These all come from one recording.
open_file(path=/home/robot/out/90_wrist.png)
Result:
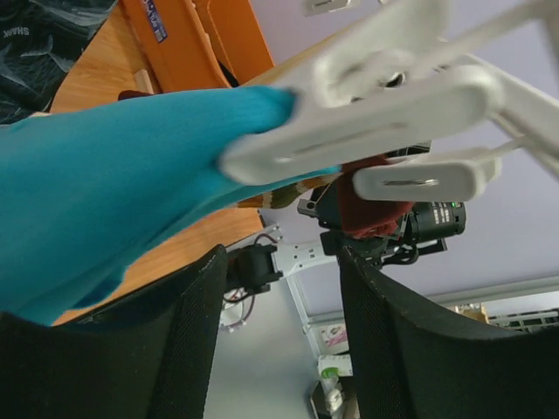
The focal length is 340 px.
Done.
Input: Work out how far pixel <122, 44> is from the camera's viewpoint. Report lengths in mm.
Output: 631
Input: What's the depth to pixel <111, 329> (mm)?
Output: 60
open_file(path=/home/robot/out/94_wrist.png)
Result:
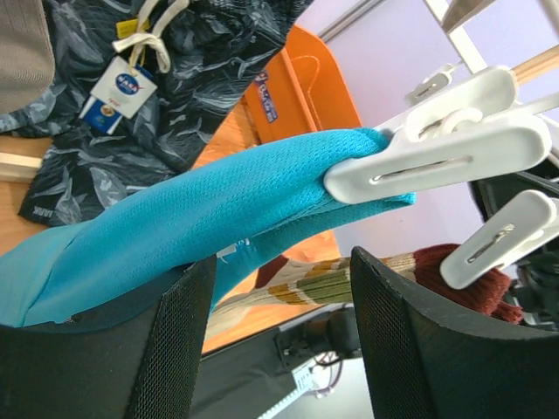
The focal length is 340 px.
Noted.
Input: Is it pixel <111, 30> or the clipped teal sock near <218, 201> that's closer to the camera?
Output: clipped teal sock near <218, 201>
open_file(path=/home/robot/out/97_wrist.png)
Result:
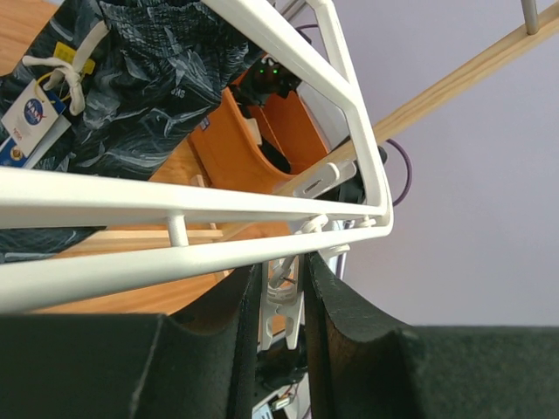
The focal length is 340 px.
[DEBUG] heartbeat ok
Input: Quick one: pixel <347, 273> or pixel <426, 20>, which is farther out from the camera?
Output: pixel <347, 273>
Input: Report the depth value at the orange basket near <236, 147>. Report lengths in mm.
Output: 617
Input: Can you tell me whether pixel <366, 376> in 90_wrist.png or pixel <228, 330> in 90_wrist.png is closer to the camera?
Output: pixel <366, 376> in 90_wrist.png
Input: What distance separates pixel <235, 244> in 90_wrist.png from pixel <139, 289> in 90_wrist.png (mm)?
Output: 267
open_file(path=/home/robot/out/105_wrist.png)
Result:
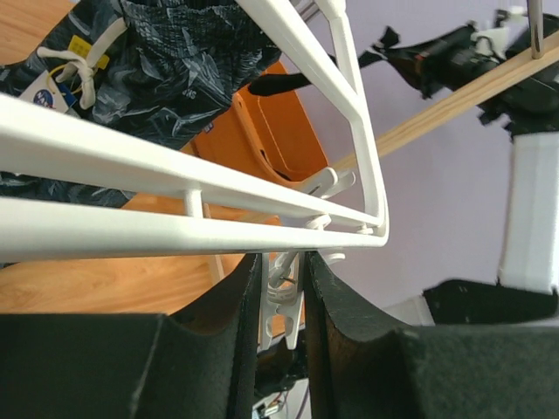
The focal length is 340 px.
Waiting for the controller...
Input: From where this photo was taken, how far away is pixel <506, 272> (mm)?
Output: 380
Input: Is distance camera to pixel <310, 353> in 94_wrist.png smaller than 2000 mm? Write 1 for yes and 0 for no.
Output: 1
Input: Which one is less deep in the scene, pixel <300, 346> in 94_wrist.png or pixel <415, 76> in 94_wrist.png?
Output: pixel <300, 346> in 94_wrist.png
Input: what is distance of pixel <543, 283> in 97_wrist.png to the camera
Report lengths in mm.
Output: 635
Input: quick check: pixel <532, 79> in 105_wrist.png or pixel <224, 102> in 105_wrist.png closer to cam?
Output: pixel <224, 102> in 105_wrist.png
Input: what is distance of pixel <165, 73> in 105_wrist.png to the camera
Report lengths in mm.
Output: 299
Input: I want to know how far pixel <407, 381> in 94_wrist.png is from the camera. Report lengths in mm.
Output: 83
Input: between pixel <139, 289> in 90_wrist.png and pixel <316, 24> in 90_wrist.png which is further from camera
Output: pixel <316, 24> in 90_wrist.png
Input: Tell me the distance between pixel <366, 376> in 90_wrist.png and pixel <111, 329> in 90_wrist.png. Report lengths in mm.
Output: 76
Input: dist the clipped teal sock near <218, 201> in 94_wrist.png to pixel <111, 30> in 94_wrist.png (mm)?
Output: 393
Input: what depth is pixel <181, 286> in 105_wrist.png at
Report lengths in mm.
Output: 560
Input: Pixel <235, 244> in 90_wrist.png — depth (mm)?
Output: 764
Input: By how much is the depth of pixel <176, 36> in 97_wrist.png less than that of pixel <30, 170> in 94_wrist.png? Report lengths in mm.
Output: 109
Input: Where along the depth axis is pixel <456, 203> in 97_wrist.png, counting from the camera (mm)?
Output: 703
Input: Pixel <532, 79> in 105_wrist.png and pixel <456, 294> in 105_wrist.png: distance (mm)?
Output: 259
